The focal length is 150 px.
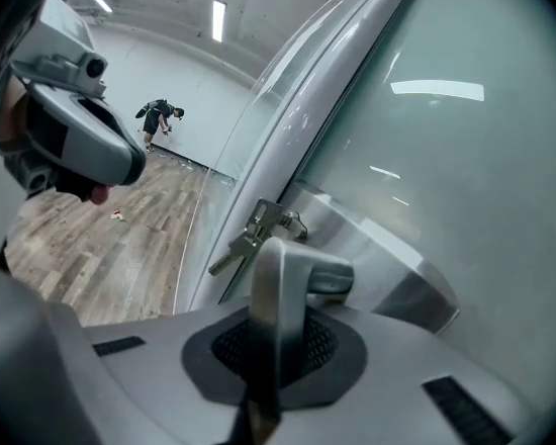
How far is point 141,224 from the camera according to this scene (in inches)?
48.12

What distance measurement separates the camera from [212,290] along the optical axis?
0.773 ft

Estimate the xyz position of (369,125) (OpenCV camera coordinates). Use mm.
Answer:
(90, -94, 122)

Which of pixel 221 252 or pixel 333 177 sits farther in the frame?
pixel 221 252

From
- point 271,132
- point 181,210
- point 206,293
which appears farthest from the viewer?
point 181,210

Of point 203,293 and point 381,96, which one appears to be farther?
point 203,293

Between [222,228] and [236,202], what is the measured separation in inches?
1.80

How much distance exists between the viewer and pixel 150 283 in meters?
0.92

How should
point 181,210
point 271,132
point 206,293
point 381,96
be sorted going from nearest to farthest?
point 381,96 < point 271,132 < point 206,293 < point 181,210

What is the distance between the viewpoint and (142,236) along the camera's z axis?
3.753 ft

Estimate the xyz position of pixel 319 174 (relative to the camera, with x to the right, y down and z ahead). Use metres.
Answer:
(0.047, -0.053, 0.162)

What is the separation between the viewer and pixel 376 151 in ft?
0.37

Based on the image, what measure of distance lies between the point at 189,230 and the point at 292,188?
5.886 ft

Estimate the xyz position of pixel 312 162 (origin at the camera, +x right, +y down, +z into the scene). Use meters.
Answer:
(0.042, -0.073, 0.175)

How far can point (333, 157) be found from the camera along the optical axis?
15.2 cm

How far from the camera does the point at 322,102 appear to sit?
0.14 meters

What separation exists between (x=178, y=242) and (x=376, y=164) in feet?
5.61

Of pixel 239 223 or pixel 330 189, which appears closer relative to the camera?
pixel 330 189

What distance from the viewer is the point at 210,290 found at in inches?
9.33

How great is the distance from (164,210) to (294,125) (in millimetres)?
1963

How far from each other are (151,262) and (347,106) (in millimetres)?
1523

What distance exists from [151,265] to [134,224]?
510 mm

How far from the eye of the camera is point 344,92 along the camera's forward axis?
0.463 feet
